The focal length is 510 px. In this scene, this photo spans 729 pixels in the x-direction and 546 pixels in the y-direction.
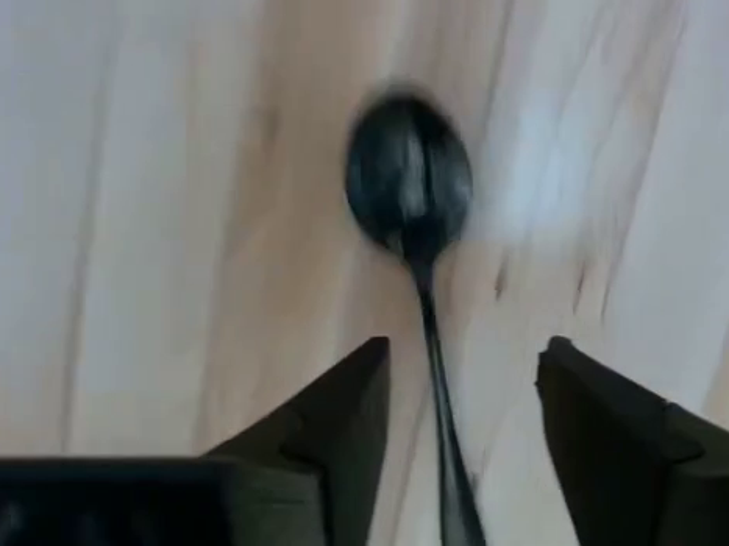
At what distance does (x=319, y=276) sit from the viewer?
172 mm

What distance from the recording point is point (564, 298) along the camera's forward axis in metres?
0.17

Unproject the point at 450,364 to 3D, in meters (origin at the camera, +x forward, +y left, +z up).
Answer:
(0.173, -0.030, -0.032)

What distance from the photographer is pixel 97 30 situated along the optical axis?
0.17m

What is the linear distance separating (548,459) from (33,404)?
0.18m

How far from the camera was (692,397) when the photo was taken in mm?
166

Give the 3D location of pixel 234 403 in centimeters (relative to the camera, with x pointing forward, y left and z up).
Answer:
(18.2, 4.5, -4.6)

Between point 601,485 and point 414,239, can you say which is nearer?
point 601,485

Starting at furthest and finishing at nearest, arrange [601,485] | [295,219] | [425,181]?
1. [295,219]
2. [425,181]
3. [601,485]

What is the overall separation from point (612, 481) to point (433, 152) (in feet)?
0.34

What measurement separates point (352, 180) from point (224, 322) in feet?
0.22

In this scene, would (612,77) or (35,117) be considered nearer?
(612,77)

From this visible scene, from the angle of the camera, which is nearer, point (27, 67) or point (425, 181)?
point (425, 181)

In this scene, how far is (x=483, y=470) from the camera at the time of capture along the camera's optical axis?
178 mm

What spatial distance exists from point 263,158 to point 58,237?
0.245 feet

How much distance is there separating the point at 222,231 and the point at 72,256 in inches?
2.05

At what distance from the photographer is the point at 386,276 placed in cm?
17.0

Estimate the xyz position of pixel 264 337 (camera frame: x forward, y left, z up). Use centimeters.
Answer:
(17.8, 3.4, -2.2)

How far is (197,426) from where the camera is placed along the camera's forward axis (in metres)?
0.18

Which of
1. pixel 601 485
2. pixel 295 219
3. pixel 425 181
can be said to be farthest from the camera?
pixel 295 219

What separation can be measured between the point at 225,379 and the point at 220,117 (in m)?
0.09

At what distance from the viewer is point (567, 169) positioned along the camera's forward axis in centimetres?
15.9

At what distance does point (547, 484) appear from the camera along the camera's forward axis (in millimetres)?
176
